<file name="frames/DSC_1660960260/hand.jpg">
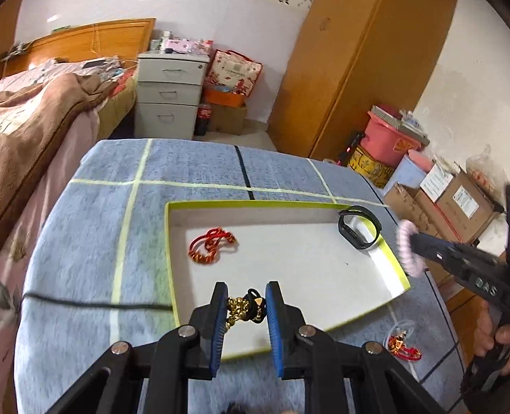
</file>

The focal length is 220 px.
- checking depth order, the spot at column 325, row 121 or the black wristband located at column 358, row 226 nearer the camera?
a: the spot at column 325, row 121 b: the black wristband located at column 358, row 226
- b
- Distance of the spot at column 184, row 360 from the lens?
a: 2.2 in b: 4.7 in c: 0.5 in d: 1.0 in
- a
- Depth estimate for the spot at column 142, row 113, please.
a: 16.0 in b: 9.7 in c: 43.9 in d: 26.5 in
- c
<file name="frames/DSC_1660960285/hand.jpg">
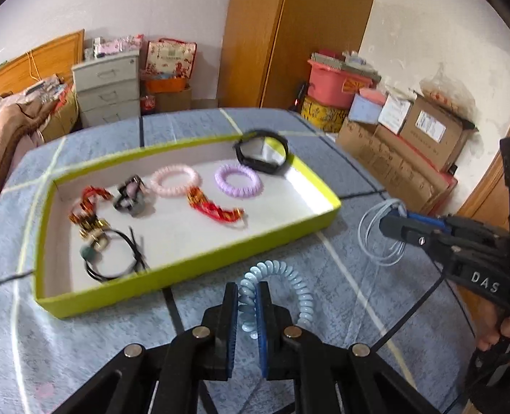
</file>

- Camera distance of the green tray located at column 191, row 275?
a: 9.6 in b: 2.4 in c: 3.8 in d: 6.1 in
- d
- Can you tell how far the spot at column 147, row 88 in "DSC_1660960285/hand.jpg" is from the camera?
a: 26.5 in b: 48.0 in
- b
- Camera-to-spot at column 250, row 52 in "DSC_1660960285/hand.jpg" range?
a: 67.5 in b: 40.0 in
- b
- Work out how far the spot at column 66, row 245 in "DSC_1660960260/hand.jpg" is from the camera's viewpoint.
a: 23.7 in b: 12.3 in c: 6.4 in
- c
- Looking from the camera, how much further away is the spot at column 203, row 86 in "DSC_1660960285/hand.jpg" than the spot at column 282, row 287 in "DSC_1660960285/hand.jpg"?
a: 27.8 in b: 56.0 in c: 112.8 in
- b
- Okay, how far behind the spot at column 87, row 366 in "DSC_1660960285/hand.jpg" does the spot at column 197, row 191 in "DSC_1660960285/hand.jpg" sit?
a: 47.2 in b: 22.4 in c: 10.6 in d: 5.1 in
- d
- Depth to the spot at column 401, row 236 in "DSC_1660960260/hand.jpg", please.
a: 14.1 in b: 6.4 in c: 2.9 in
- b
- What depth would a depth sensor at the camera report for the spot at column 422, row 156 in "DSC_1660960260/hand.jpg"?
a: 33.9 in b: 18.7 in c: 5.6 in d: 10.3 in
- a
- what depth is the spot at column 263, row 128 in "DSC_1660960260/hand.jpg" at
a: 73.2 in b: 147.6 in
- a
